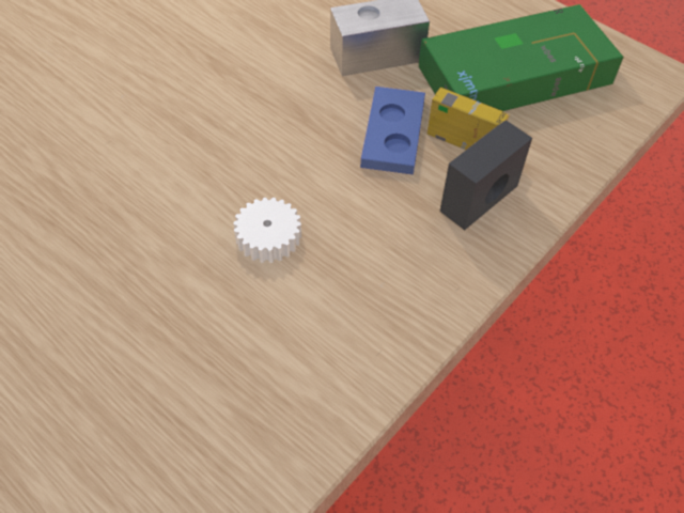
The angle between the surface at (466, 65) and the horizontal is 0°.
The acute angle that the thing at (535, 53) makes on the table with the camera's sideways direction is 19°.
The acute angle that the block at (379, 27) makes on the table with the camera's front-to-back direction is 73°.
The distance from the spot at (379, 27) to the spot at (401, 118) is 7.8 centimetres.
